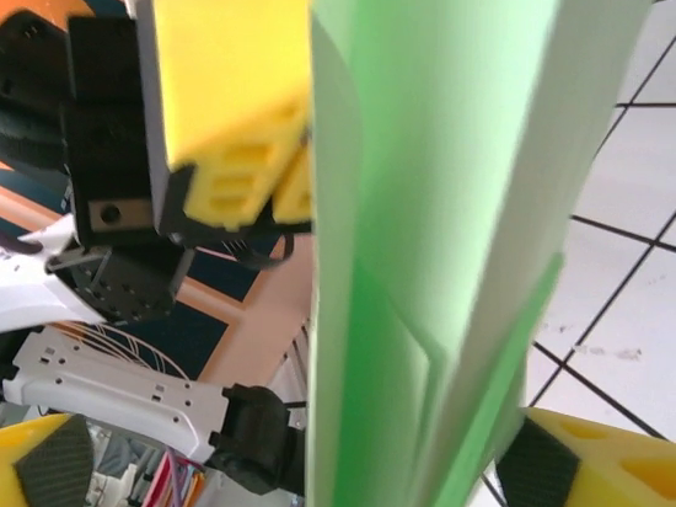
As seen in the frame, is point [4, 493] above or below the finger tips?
below
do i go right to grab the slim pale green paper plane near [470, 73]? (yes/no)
yes
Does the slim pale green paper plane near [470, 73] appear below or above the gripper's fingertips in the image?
above
